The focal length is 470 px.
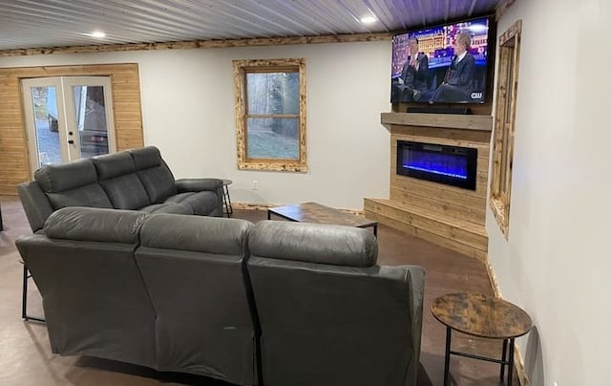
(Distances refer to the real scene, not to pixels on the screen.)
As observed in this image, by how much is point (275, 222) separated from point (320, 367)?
0.76 meters

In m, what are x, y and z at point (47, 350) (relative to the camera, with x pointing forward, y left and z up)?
(3.13, 1.70, -1.04)

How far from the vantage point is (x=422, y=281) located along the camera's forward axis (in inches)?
108

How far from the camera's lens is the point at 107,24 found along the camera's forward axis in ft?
16.6

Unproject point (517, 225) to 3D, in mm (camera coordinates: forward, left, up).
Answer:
(3080, -1378, -207)

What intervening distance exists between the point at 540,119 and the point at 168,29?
4392 mm

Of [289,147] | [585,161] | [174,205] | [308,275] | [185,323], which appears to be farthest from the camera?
[289,147]

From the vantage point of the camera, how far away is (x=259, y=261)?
2.24 metres

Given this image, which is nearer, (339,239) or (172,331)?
(339,239)

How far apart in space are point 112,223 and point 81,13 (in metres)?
2.78

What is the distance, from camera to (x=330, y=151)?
21.9ft

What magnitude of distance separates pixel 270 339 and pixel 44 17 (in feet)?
13.0

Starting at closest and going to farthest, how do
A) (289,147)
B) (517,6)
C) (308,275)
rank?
(308,275), (517,6), (289,147)

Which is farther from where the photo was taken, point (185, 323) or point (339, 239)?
point (185, 323)

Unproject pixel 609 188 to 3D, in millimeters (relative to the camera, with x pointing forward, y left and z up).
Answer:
(1490, -954, 13)

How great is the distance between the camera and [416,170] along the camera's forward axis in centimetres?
590

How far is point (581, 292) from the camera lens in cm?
170

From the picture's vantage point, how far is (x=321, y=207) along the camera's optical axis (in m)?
5.14

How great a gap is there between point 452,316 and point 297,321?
77cm

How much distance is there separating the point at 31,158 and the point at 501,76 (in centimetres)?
751

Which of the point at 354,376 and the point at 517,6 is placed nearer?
the point at 354,376

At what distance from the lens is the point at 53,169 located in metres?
4.17

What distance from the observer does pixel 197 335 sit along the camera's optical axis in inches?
100
